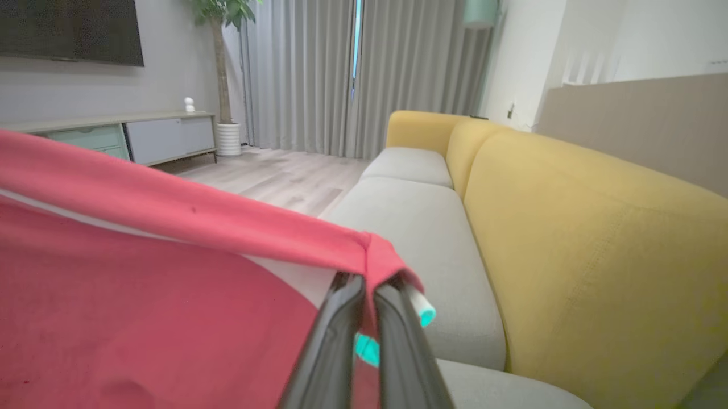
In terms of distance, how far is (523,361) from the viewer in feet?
1.87

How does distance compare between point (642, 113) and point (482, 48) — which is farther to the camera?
point (482, 48)

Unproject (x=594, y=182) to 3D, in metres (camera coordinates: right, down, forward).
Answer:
(0.432, -0.084, 0.517)

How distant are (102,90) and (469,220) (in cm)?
272.4

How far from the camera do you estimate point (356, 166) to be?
317.4cm

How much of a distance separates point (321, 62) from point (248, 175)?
1.72 meters

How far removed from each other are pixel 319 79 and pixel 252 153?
1210 millimetres

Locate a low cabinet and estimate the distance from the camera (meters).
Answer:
[114,134], 1.851 meters

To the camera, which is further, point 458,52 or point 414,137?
point 458,52

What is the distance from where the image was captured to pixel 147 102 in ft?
7.76

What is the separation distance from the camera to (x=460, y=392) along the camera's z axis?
42.7 cm

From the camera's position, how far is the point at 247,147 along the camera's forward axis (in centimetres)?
364.0

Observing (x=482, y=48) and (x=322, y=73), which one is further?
(x=322, y=73)

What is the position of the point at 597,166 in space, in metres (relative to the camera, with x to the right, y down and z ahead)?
(0.491, -0.128, 0.579)

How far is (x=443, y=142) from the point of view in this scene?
2527mm

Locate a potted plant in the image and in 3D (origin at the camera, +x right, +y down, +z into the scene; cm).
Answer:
(222,57), at (-146.7, -175.6, 283.6)

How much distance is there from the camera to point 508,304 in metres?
0.66

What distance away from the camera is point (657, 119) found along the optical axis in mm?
699

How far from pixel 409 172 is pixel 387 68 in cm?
208.9
